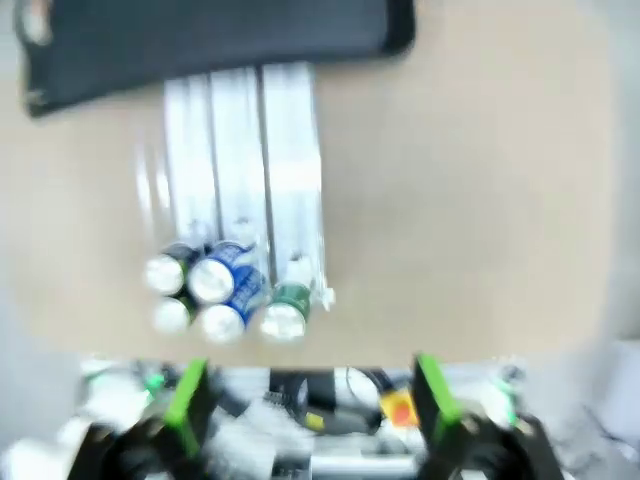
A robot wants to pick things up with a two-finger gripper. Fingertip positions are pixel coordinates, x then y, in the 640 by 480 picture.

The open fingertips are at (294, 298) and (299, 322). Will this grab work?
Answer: No

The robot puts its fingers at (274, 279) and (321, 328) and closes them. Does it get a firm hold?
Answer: Yes

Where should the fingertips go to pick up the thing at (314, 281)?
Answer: [[256, 304], [320, 317]]

